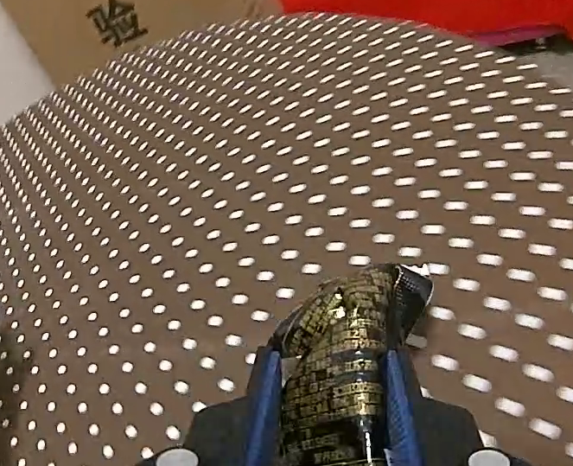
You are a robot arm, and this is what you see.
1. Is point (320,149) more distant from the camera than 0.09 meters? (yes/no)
Yes
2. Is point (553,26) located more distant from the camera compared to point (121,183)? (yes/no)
Yes
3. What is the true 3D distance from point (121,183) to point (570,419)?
0.228 meters
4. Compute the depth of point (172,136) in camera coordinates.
0.276 meters
